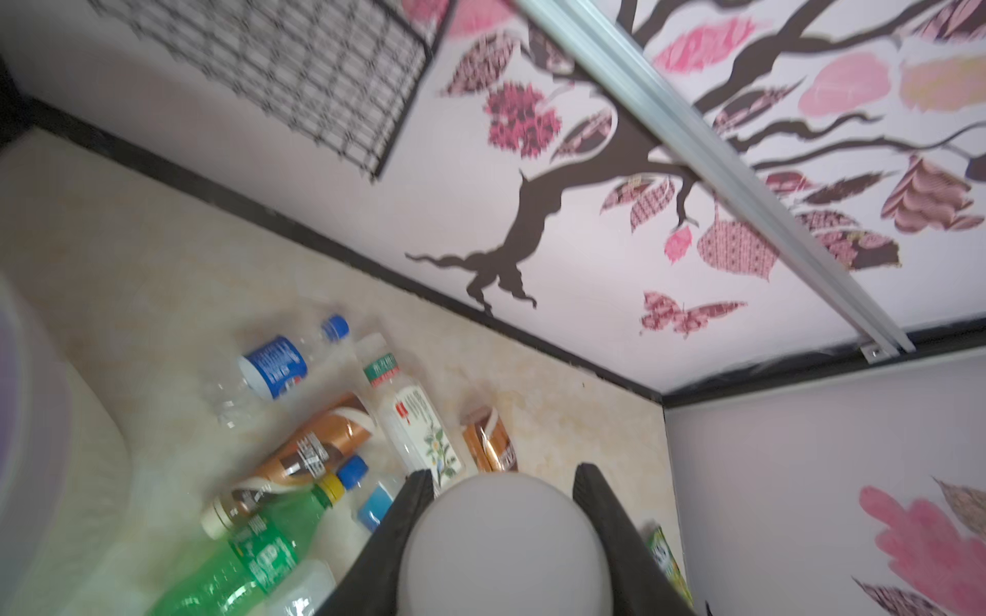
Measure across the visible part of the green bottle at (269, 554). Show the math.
Real size ≈ 5.5 cm
Opposite edges: (245, 527), (287, 574)
Size in the image = √((287 - 245)² + (574 - 527)²) = 63 px
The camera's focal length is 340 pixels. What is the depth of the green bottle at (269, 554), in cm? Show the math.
Depth = focal length · real size / size in the image = 340 · 5.5 / 63 = 29.7 cm
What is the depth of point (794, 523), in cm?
61.9
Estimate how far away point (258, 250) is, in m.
0.456
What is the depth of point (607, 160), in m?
0.400
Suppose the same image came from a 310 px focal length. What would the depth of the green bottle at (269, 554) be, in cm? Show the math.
Depth = focal length · real size / size in the image = 310 · 5.5 / 63 = 27.1 cm
